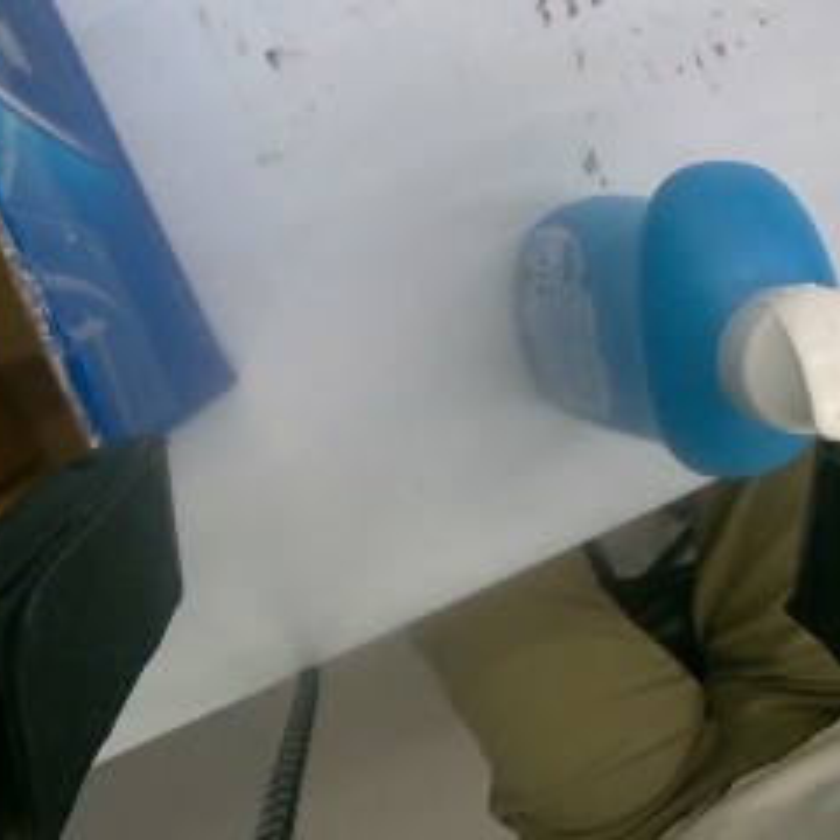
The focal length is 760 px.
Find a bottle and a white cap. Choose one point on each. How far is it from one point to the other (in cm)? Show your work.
Bottle: pixel (701, 341), depth ≈ 18.3 cm
White cap: pixel (799, 341), depth ≈ 16.1 cm
Gap in the image plane ≈ 1.3 cm
Depth gap = 18.3 − 16.1 = 2.2 cm
Straight-line distance = √(gap in the image plane² + depth gap²) = √(1.3² + 2.2²) = 2.6 cm
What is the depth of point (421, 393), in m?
0.353
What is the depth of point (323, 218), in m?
0.335
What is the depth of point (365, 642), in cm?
37.3
